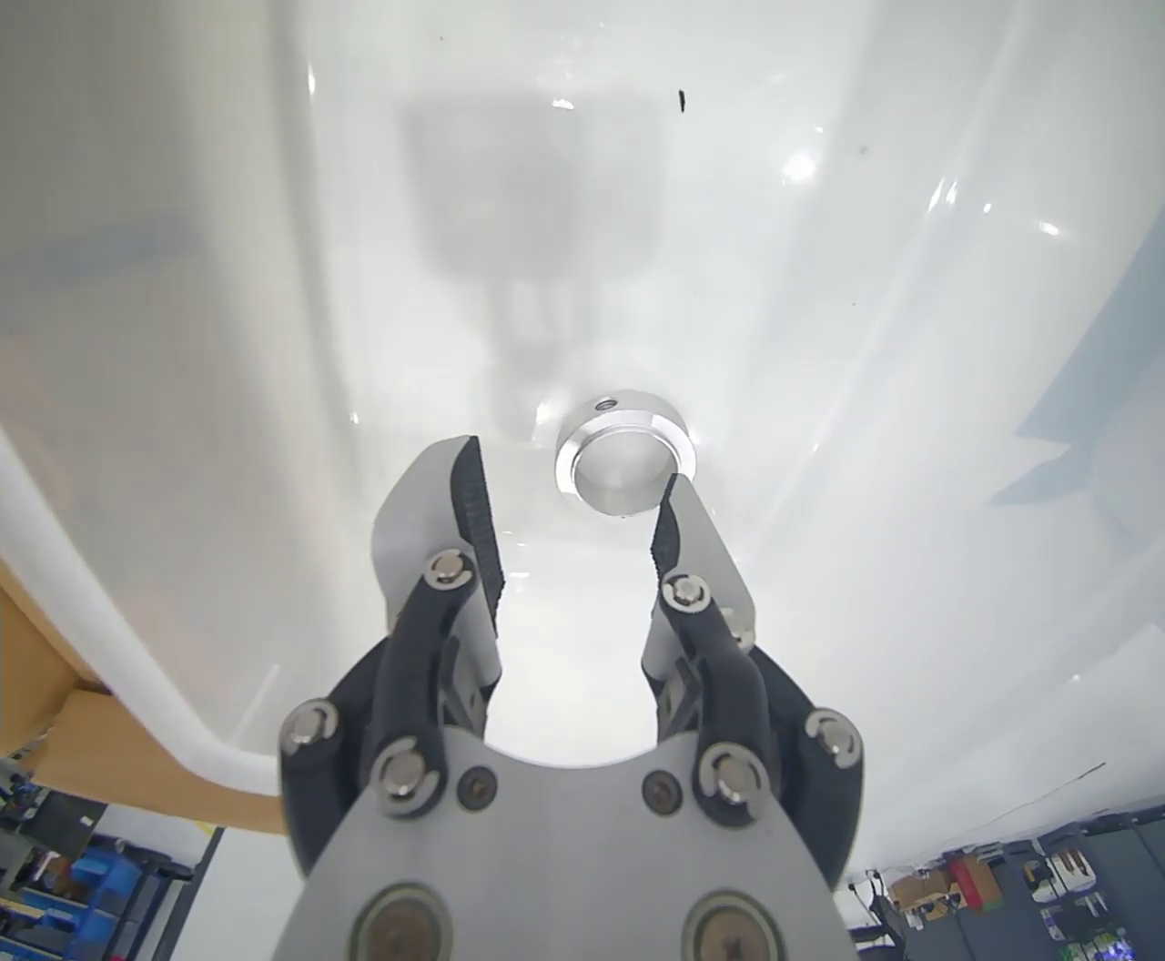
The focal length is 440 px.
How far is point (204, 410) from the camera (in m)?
0.125
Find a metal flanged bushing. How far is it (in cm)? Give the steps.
Position in the image: (624, 441)
Edges: (555, 473), (687, 434)
Apparent size = sqrt((687 - 555)^2 + (473 - 434)^2) = 138 px
Physical size: about 4.8 cm
Depth = focal length * physical size / apparent size = 440 * 4.8 / 138 = 15.3 cm
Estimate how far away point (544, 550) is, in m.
0.193
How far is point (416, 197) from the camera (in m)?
0.116
